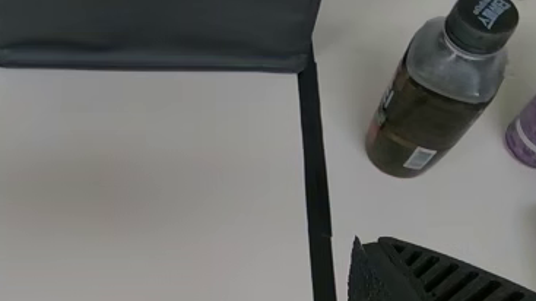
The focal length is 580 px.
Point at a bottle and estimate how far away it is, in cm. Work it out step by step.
Pixel: (450, 72)
Edge pixels: (400, 62), (486, 105)
Size in the image = √((486 - 400)² + (105 - 62)²) = 96 px
True size ≈ 6.5 cm
Distance = focal length × true size / size in the image = 580 × 6.5 / 96 = 39.3 cm
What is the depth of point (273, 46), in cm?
51.8
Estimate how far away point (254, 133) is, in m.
0.514
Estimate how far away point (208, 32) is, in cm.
50.5
